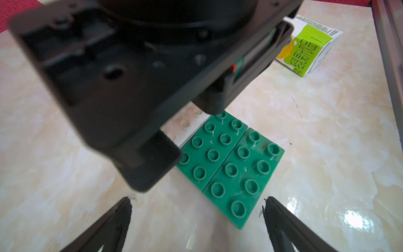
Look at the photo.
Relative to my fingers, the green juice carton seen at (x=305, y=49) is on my right.
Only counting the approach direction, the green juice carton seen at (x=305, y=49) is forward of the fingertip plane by 130 mm.
